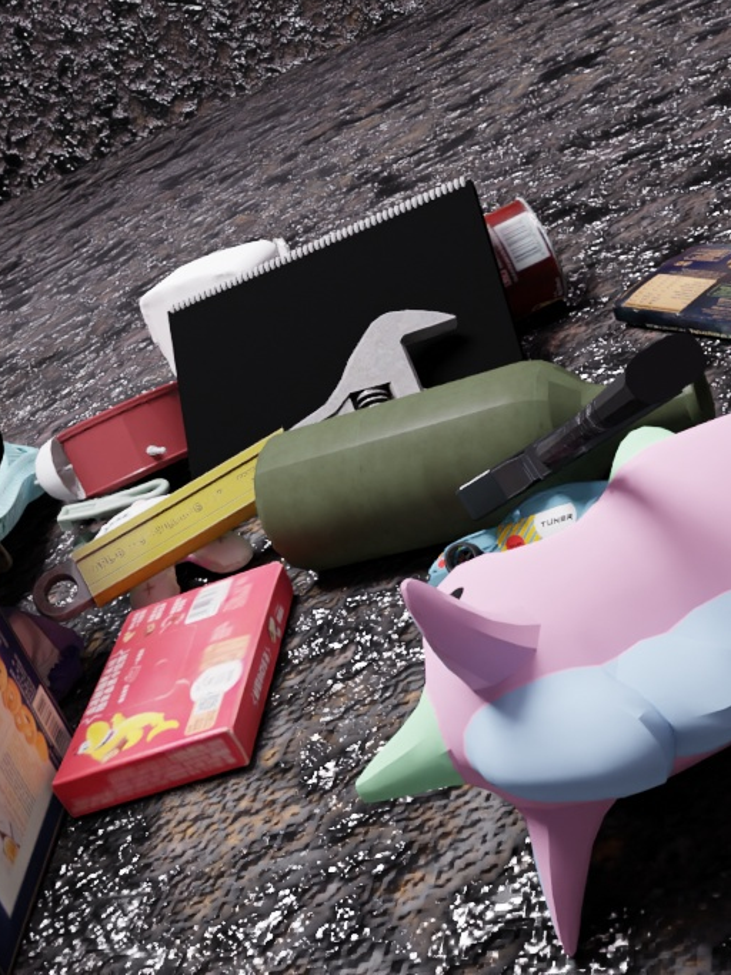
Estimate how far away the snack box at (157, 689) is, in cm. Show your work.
Endpoints: (278, 563), (69, 813)
Physical size ≈ 14.9 cm
Size in pixels = √((278 - 69)² + (813 - 563)²) = 326 px
Focal length ≈ 1310 px
Depth = focal length · physical size / size in pixels = 1310 · 14.9 / 326 = 59.9 cm
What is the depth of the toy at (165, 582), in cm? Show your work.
Endpoints: (130, 595), (252, 547)
Physical size ≈ 7.3 cm
Size in pixels = √((252 - 130)² + (595 - 547)²) = 131 px
Depth = focal length · physical size / size in pixels = 1310 · 7.3 / 131 = 73.0 cm
